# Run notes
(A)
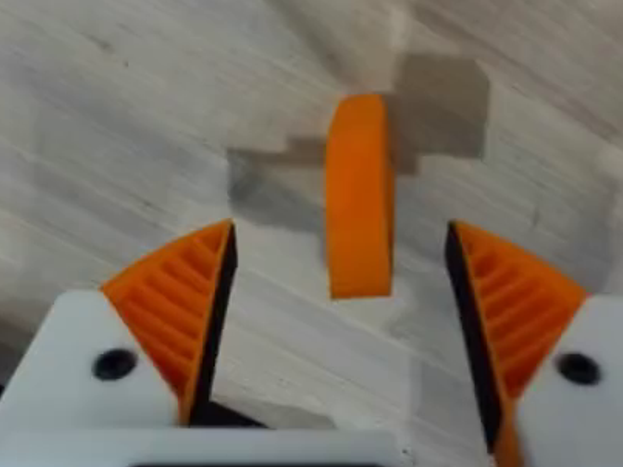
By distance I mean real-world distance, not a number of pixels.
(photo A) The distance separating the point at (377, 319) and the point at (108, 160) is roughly 15.6 centimeters.
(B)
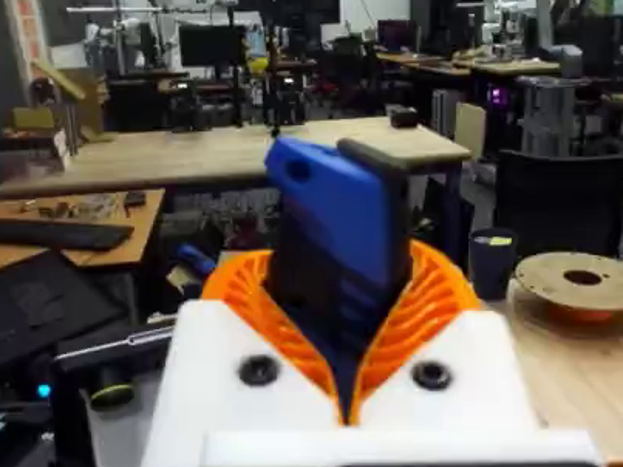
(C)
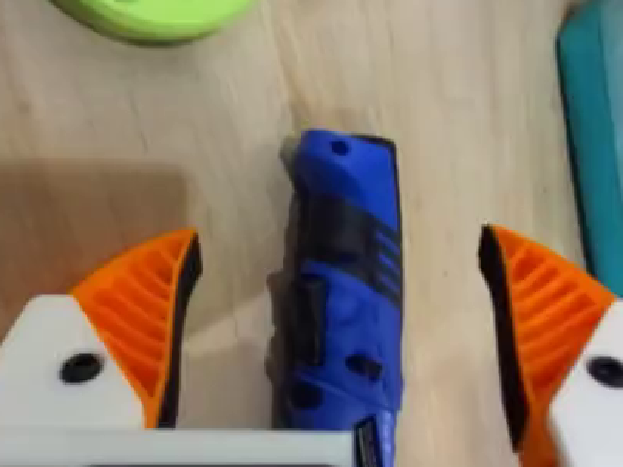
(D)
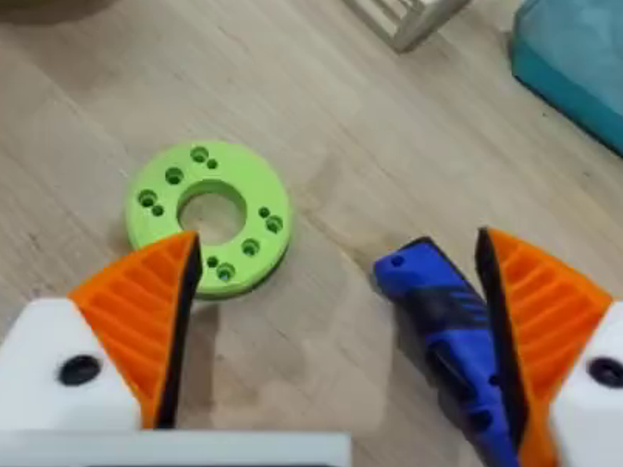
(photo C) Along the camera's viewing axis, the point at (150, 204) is 19.9 centimeters out.
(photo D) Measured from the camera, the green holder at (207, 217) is 32.8 centimeters away.
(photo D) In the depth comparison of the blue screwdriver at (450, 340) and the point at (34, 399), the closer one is the point at (34, 399).
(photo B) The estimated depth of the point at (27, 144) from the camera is 173.7 centimeters.
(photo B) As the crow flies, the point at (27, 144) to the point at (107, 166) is 23.7 centimeters.
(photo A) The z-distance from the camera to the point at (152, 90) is 24.7 centimeters.
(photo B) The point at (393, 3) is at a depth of 538.9 centimeters.
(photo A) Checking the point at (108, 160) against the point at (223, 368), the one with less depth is the point at (108, 160).
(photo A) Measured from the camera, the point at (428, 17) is 21.7 centimeters away.
